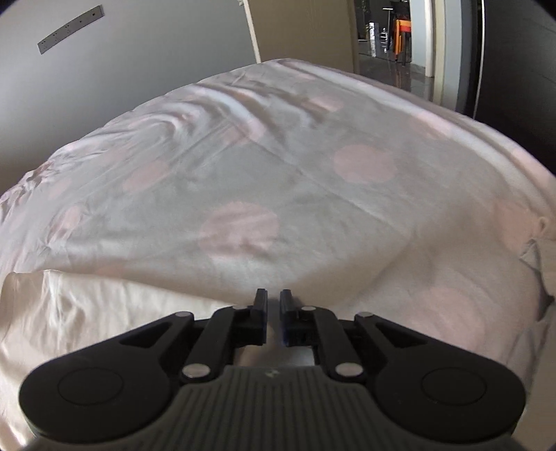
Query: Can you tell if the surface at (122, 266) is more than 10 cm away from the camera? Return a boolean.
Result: true
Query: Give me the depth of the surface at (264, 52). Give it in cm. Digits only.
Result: 118.8
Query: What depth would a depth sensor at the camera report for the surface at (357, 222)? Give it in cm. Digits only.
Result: 20.6
